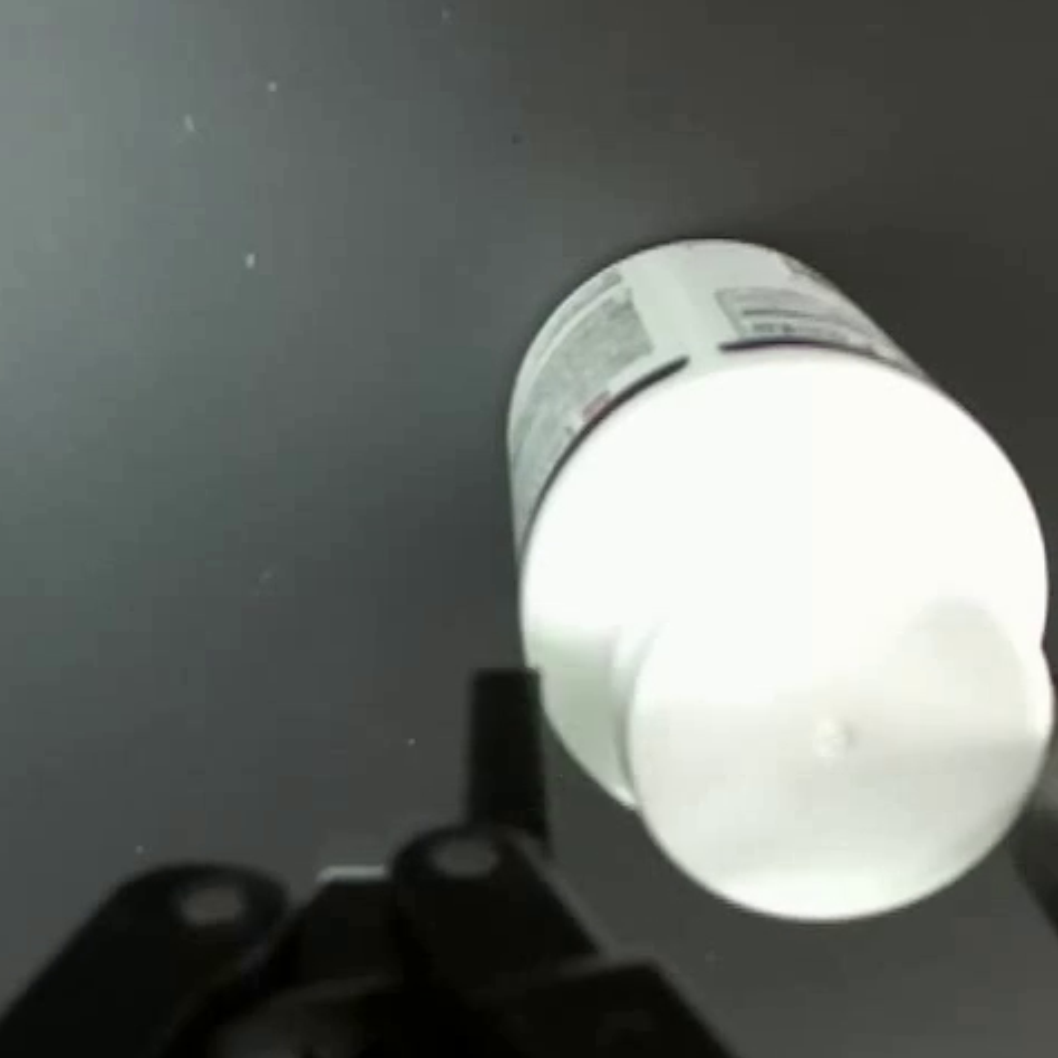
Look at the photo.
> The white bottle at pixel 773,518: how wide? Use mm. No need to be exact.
51
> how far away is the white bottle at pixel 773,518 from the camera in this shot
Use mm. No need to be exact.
148
